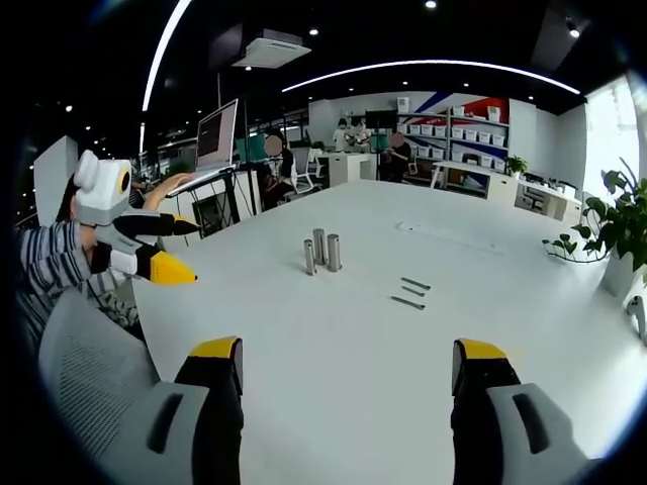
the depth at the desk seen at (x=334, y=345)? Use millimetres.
237 mm or so.
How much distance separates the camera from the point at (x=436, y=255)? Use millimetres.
Its depth is about 413 mm.
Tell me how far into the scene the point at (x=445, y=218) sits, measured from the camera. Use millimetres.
Estimated at 607 mm.
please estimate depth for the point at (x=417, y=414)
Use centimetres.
Around 14.7 cm.
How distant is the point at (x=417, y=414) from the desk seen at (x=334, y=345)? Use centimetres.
About 12.8 cm, straight-line.
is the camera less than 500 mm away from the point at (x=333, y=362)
Yes
